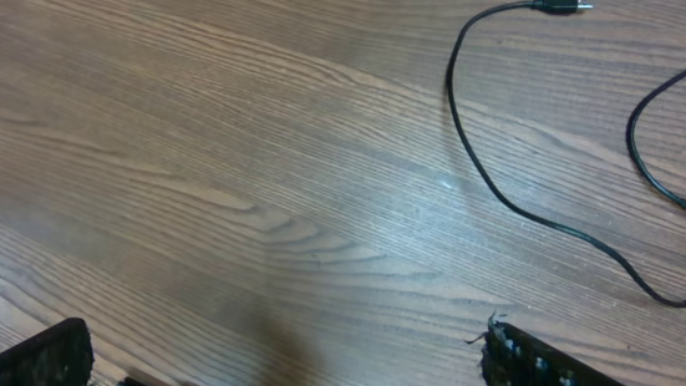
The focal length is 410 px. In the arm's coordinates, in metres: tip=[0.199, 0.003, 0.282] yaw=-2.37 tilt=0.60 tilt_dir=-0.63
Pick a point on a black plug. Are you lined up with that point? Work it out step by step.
Black plug: pixel (558, 4)
Spot straight below the gripper: (324, 275)
Gap right in the image ~ 0.220 m
Gap up in the image ~ 0.255 m
Image right, in the arm's axes = (cos(yaw), sin(yaw)) = (cos(-2.37), sin(-2.37)) = (-0.717, -0.697)
Image up, in the arm's axes = (-sin(yaw), cos(yaw)) = (0.697, -0.717)
Move = gap right * image right + gap up * image up = 0.220 * (-0.717, -0.697) + 0.255 * (0.697, -0.717) = (0.020, -0.336) m
New position = tip + move = (0.199, 0.003) + (0.020, -0.336) = (0.219, -0.333) m
Length of the move = sqrt(0.020**2 + (-0.336)**2) = 0.337 m
Lined up (within 0.02 m)? 0.337 >= 0.02, so no
